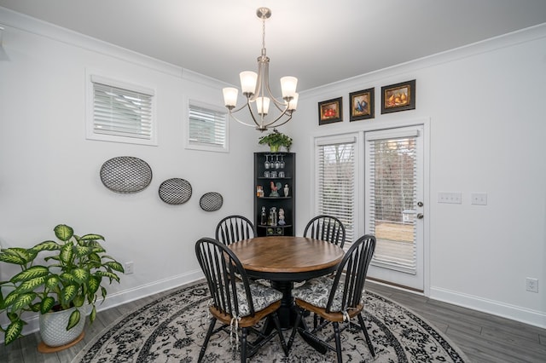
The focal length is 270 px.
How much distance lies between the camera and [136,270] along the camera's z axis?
306 cm

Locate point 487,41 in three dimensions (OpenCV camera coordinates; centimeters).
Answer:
(213, -139, 269)

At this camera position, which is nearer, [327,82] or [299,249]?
[299,249]

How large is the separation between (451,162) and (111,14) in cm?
361

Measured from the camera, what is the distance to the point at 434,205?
3.11m

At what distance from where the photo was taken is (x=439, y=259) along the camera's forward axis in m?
3.07

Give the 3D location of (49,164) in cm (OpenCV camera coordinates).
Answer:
(-206, -15, 250)

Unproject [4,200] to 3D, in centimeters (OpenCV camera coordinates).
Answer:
(-227, 16, 229)

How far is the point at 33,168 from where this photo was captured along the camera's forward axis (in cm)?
242

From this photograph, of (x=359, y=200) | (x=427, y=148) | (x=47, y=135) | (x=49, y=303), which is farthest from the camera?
(x=359, y=200)

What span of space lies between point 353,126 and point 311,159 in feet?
2.65

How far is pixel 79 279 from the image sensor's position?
2043 millimetres

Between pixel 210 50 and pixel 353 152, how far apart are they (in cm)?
224

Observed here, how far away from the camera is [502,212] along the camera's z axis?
268 cm

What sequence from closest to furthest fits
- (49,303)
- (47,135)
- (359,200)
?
1. (49,303)
2. (47,135)
3. (359,200)

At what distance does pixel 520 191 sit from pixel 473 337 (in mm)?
1423

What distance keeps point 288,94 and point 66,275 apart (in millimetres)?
2194

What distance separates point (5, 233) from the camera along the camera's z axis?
2295mm

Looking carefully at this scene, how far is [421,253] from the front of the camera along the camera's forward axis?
3.21 metres

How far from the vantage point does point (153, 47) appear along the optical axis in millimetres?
2846

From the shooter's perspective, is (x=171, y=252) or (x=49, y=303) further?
(x=171, y=252)

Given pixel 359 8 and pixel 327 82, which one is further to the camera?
pixel 327 82

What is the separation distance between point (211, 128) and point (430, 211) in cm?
299
